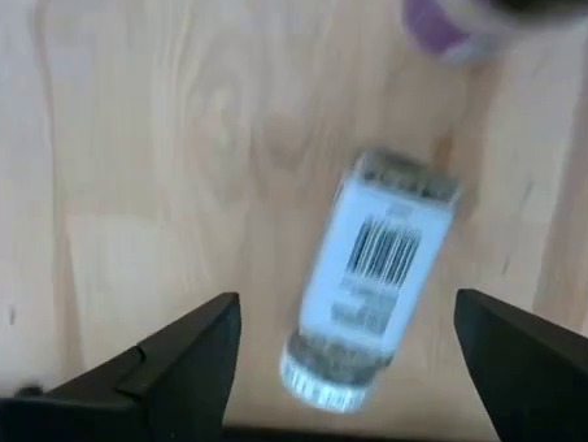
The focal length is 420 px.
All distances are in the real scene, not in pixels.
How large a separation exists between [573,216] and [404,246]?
92 millimetres

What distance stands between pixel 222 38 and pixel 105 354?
0.580 feet

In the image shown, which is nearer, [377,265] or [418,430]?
[377,265]

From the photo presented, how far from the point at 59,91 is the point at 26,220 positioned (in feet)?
0.223

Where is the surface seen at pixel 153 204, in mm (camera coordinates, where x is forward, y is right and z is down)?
(205, -68, -8)

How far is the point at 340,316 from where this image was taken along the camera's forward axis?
0.535 feet

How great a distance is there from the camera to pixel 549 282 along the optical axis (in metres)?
0.195

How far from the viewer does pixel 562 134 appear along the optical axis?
0.176m

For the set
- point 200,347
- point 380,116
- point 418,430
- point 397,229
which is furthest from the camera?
point 418,430

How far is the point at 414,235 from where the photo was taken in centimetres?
15.1

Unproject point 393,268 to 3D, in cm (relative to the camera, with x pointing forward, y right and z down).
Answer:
(15.5, 3.7, 1.8)

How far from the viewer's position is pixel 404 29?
171 millimetres

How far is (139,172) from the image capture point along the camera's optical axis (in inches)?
7.92

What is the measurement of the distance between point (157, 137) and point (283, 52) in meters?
0.069

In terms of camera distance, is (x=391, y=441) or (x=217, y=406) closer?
(x=217, y=406)

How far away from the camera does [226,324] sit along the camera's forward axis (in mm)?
93

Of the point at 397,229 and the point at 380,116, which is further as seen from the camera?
the point at 380,116

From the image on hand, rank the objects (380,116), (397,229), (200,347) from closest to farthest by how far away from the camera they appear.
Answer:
(200,347) < (397,229) < (380,116)

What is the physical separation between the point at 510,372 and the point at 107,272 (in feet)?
0.643

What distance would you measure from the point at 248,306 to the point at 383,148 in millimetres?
103

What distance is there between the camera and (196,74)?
18.5cm

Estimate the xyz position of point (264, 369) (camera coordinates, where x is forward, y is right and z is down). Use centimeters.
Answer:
(22.5, -1.6, 8.0)

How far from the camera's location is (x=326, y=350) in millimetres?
169
